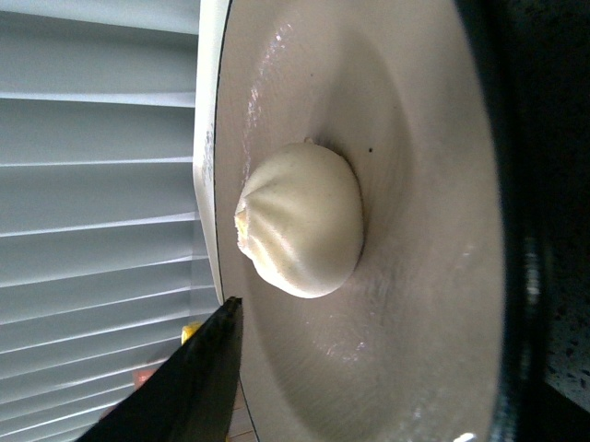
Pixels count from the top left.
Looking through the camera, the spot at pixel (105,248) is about 0.781 m away.
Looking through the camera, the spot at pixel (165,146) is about 0.624 m away.
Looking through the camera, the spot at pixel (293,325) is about 0.193 m away.
